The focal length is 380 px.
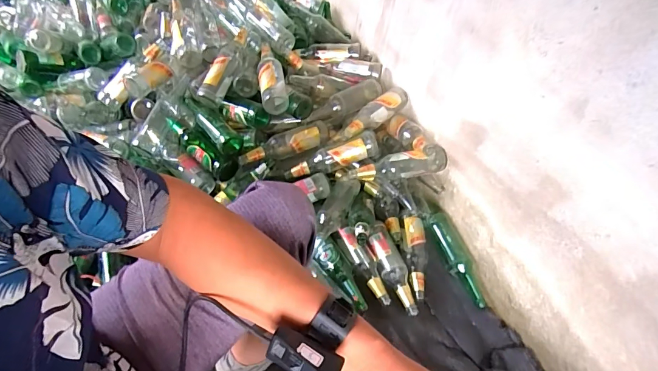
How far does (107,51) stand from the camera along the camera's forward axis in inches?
45.23

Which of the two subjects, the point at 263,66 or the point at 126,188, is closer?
the point at 126,188

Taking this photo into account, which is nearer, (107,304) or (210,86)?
(107,304)

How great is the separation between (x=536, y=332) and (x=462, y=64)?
24.81 inches

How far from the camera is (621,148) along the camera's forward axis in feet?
2.101

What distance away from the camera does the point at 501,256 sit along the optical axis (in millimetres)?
939

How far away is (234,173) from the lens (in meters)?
1.023

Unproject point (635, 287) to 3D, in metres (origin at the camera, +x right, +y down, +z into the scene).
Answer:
(0.502, 0.169, 0.667)

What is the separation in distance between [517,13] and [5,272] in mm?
860

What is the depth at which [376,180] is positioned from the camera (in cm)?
106.1

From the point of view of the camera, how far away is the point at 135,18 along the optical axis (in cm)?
132.4

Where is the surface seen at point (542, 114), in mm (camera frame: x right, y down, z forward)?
(397, -131, 755)

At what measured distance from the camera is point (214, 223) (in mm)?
382

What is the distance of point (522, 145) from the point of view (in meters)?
0.808

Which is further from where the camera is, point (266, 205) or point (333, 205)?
point (333, 205)

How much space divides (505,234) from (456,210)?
0.521 feet

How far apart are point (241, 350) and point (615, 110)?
77.9cm

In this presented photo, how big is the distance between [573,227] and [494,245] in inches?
8.96

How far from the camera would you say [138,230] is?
1.096ft

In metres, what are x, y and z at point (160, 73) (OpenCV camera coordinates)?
(-0.476, -0.312, 1.037)

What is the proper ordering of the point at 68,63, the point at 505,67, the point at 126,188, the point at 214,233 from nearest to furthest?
the point at 126,188, the point at 214,233, the point at 505,67, the point at 68,63

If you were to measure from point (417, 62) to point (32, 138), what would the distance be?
3.242 feet

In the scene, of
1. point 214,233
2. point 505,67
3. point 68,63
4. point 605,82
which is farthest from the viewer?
point 68,63
